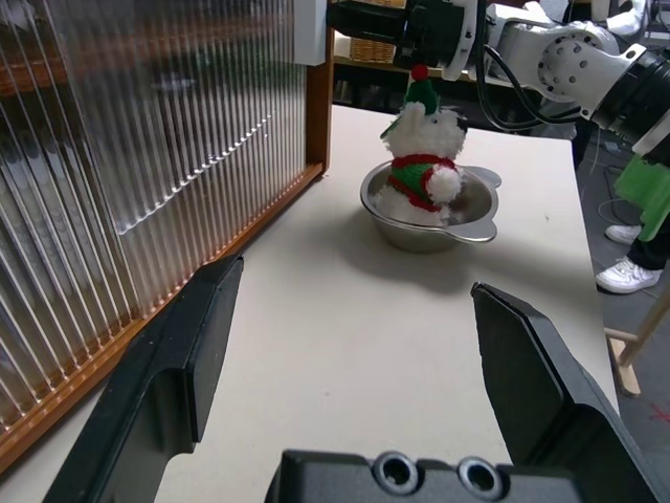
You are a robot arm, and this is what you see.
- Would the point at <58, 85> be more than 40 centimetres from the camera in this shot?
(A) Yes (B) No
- (B) No
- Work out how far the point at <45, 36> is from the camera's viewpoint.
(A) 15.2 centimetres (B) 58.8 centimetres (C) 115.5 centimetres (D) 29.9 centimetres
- (A) 15.2 centimetres
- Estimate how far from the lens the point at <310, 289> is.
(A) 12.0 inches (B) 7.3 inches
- (A) 12.0 inches
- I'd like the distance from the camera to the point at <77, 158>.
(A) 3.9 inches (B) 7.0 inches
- (B) 7.0 inches
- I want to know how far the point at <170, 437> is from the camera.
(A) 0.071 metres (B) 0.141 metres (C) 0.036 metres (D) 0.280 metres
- (A) 0.071 metres
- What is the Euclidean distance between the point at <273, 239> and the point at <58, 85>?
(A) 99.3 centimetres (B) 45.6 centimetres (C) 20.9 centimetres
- (C) 20.9 centimetres
